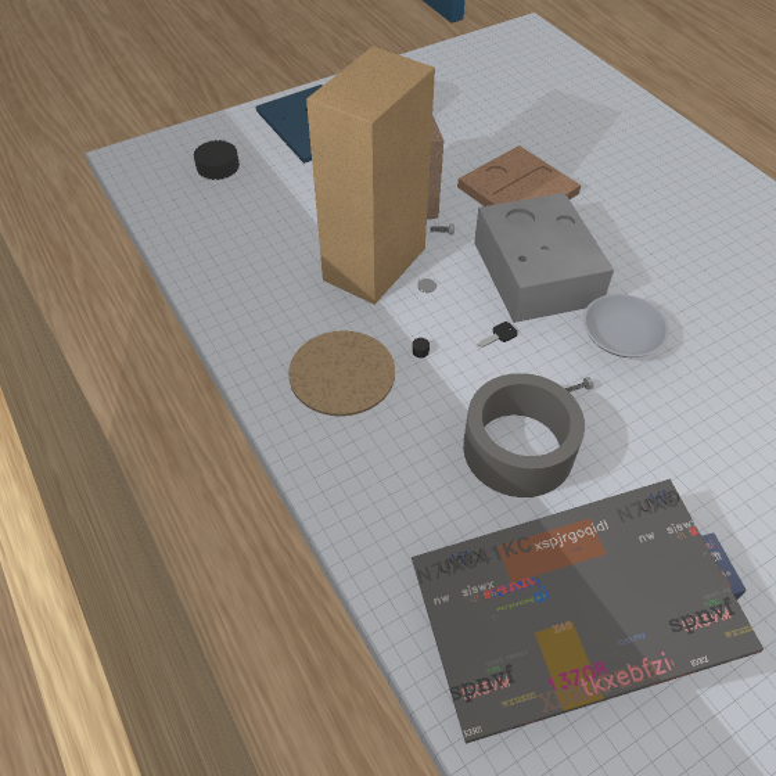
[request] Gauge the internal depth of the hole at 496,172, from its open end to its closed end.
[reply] roughly 0.003 m
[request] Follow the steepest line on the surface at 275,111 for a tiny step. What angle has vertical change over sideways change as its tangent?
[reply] roughly 0 degrees
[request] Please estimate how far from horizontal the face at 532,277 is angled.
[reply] roughly 2 degrees
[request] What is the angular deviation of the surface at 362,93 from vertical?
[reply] roughly 90 degrees
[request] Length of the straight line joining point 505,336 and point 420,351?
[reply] roughly 0.091 m
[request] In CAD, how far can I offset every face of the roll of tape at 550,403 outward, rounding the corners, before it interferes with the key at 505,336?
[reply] roughly 0.074 m
